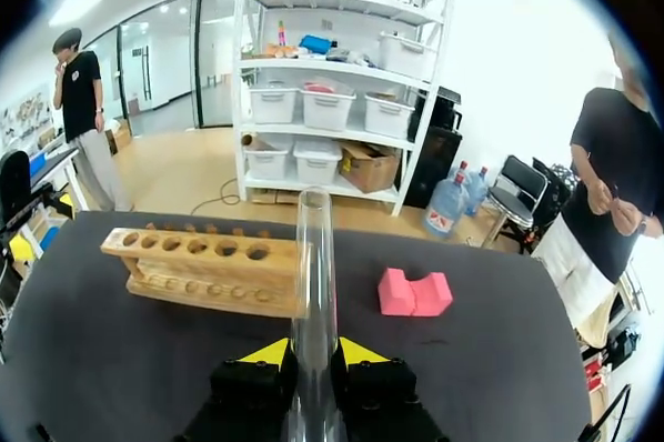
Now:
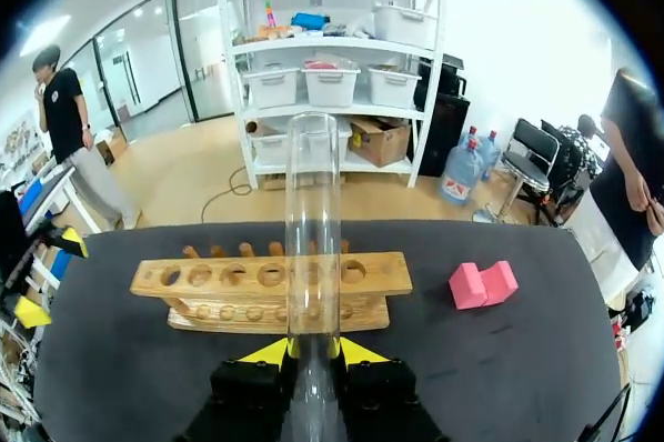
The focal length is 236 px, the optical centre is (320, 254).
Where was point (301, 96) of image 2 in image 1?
[297, 115]
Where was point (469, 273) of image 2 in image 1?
[393, 279]
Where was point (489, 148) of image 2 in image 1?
[478, 183]
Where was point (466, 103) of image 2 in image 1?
[459, 138]
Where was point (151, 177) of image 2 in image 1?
[149, 174]
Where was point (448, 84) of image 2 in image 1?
[443, 118]
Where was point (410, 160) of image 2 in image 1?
[396, 189]
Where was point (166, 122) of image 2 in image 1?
[171, 123]
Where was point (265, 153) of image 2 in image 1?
[257, 168]
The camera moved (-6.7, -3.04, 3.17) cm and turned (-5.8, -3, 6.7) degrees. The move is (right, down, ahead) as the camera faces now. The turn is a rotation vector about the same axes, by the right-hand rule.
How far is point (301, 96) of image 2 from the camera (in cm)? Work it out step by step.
In image 1: (297, 115)
Lens distortion: too large to triangulate
Depth by eye ≈ 116.4 cm
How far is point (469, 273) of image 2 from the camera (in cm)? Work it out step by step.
In image 1: (393, 279)
Lens distortion: too large to triangulate
Depth by eye ≈ 22.4 cm
